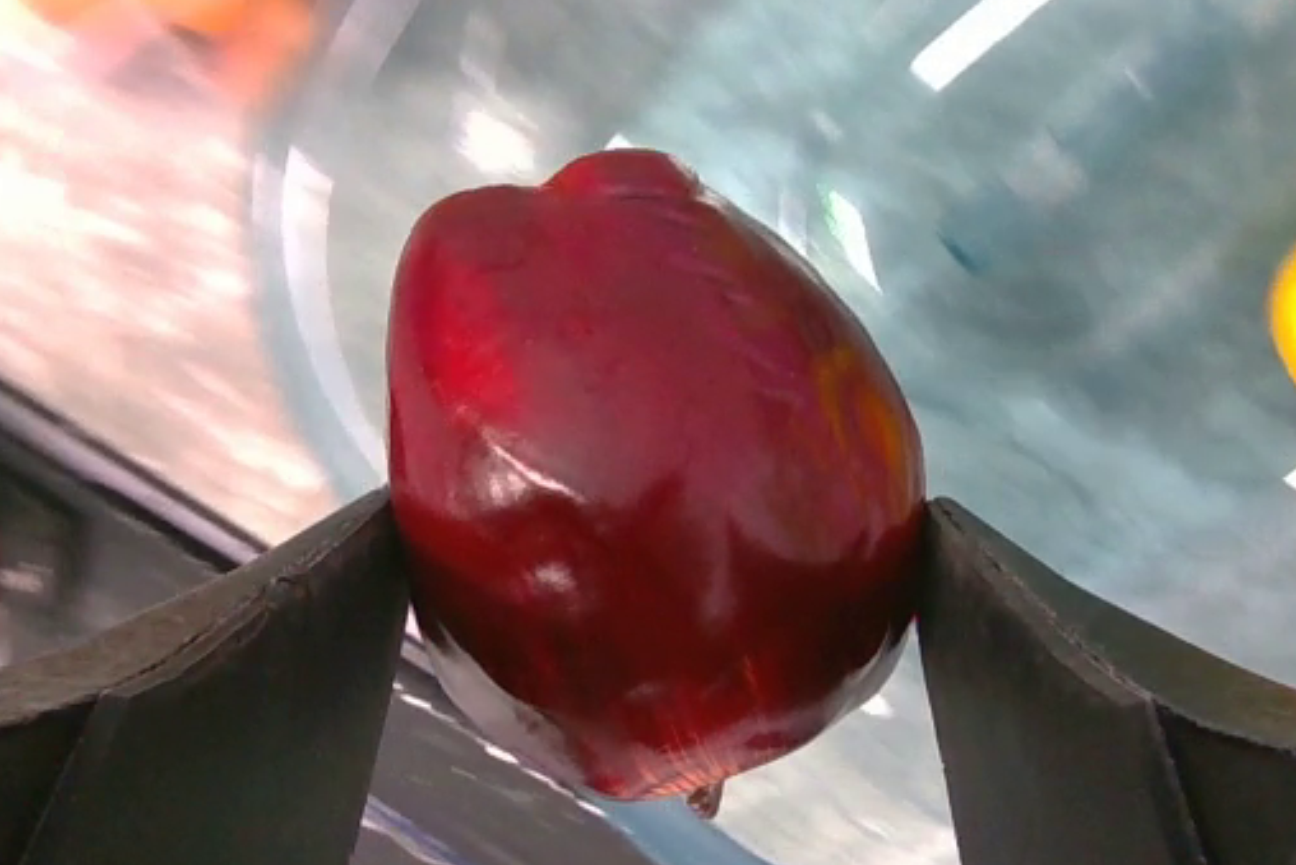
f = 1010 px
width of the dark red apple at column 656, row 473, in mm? Approximately 65 mm.
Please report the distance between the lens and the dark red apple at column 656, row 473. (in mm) Approximately 108 mm.
